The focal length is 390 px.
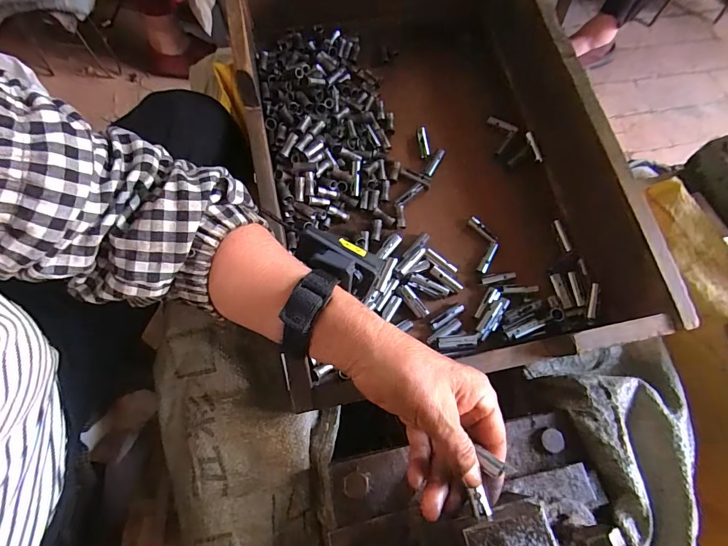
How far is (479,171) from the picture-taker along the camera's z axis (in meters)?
0.468

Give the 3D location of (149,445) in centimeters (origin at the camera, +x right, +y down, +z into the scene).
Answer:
(-37.0, 29.8, 68.1)

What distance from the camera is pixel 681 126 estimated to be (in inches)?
40.76

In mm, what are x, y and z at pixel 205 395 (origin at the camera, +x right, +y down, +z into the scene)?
(-147, 114, 368)

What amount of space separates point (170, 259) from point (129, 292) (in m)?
0.038

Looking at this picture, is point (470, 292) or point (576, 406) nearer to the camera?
point (576, 406)

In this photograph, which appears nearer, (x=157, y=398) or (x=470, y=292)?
(x=470, y=292)

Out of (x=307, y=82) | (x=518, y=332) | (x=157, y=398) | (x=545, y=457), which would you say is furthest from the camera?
(x=157, y=398)

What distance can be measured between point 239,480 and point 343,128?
36.0 centimetres

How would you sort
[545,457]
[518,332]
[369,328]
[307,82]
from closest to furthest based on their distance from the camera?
[369,328], [545,457], [518,332], [307,82]

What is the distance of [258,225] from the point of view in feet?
1.011

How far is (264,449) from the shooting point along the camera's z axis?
0.343 metres

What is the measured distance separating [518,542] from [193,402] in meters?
0.286

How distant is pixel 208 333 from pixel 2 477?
17.5 centimetres

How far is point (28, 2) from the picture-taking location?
2.682 feet

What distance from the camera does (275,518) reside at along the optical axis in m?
0.325

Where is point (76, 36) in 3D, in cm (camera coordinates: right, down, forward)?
(-67.2, -55.2, 92.1)

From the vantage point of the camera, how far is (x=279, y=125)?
41.7cm

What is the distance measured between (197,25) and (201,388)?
0.943 metres

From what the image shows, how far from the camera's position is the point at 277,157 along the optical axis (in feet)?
1.346

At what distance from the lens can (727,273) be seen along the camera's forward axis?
1.502 ft

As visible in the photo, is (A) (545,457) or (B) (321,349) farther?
(A) (545,457)

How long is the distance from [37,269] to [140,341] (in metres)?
0.287
